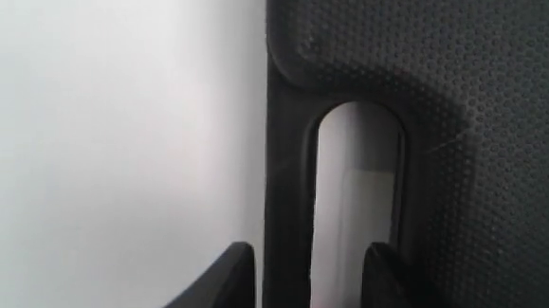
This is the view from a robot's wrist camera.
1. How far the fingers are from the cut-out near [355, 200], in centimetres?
About 5.4 cm.
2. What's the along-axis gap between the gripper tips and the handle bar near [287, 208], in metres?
About 0.007 m.
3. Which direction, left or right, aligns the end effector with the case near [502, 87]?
Right.
